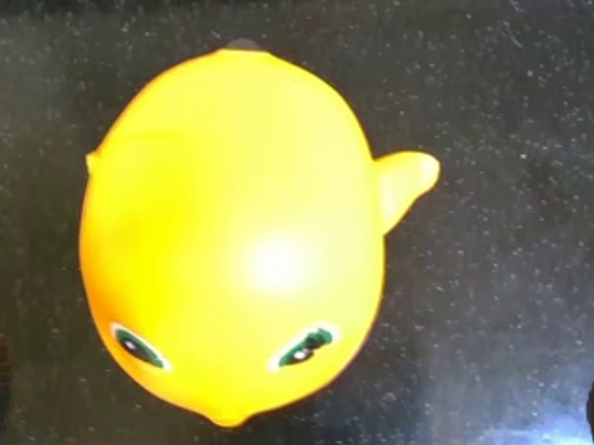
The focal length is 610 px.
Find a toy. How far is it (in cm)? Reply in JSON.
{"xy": [242, 206], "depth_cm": 9.9}
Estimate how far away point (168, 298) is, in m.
0.099
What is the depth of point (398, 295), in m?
0.227
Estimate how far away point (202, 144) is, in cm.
10.3
